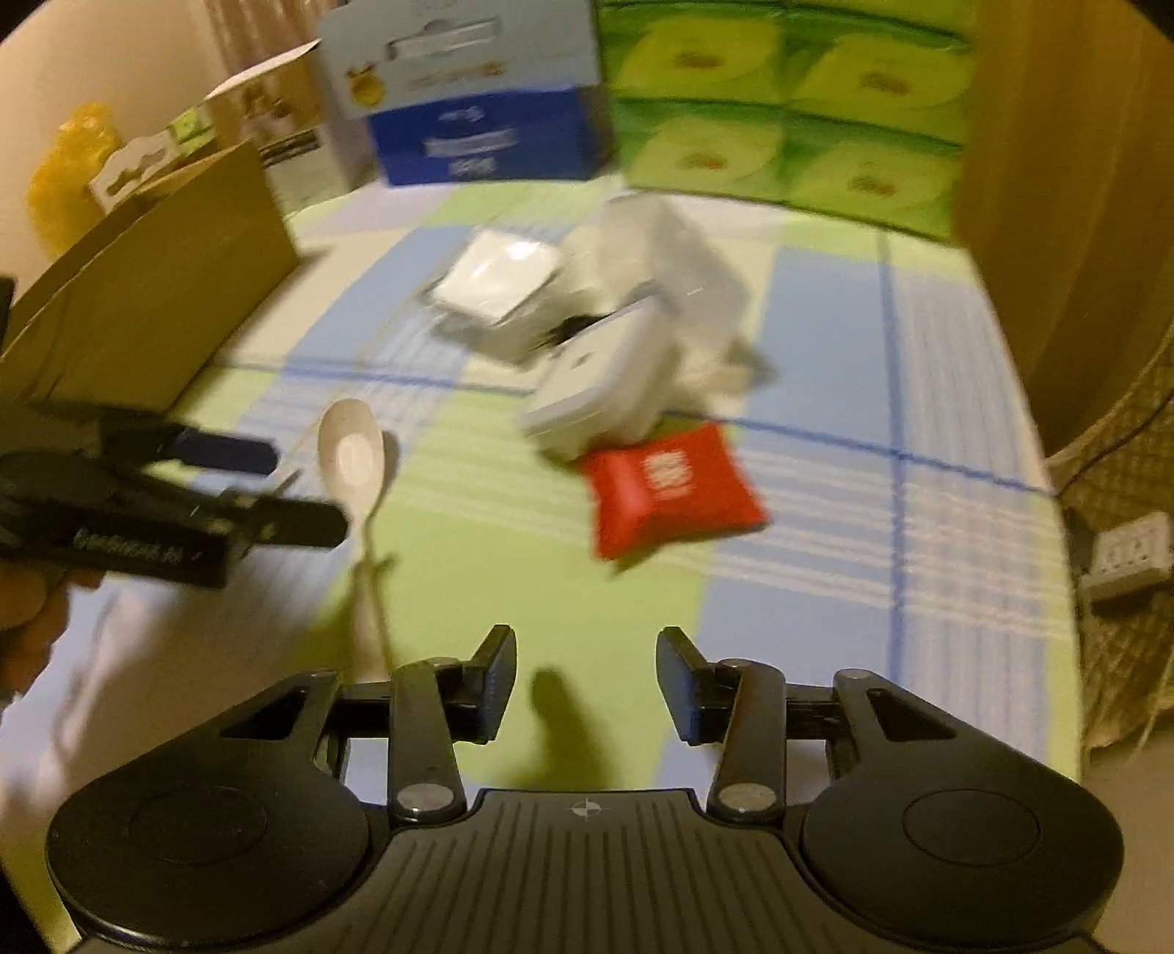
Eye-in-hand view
required jaw opening for the red packet ... 39 millimeters
the red packet-the brown cardboard box seen at (189, 230) closer to camera ... the red packet
the red packet tip-to-tip length ... 58 millimeters
dist the brown cardboard box seen at (189, 230) to the red packet seen at (674, 488) ... 388 millimeters
